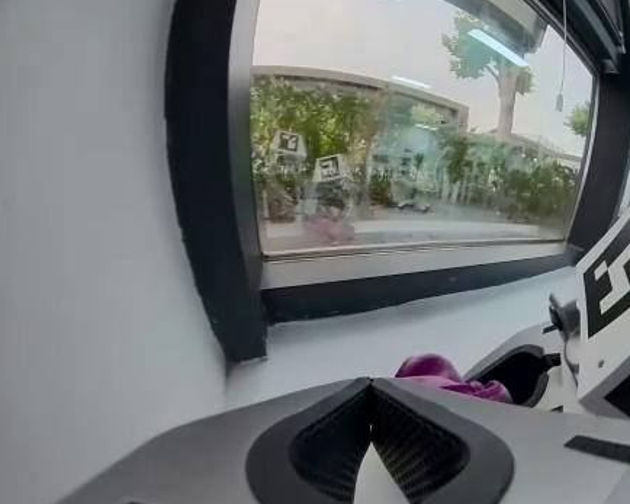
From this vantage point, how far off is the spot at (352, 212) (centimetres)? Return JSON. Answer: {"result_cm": 34.6}
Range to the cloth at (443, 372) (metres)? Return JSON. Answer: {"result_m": 0.143}
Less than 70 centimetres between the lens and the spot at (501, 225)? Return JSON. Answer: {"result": true}
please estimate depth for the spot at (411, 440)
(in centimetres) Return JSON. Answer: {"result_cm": 6.0}
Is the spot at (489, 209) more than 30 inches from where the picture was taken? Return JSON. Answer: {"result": false}
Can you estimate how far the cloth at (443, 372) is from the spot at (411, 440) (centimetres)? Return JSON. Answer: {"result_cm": 11.1}
